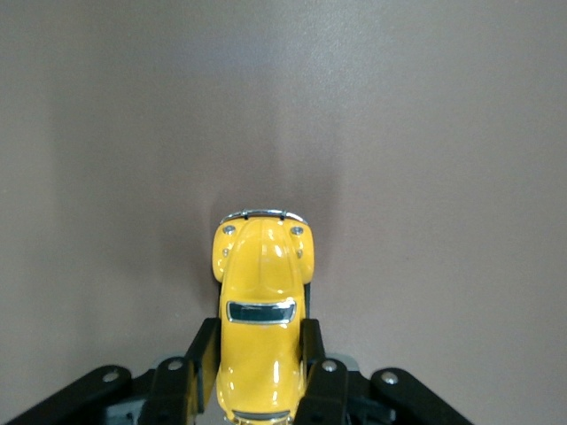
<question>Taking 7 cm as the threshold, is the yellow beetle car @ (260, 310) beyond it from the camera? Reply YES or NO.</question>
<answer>YES</answer>
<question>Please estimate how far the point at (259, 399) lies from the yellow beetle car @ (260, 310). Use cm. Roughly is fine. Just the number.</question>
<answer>4</answer>
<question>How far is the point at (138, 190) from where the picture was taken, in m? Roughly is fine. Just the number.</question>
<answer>0.16</answer>
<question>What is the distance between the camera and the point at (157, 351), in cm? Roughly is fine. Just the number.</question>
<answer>17</answer>
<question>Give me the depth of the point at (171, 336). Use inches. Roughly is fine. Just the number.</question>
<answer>7</answer>
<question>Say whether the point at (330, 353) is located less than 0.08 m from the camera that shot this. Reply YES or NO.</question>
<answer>NO</answer>
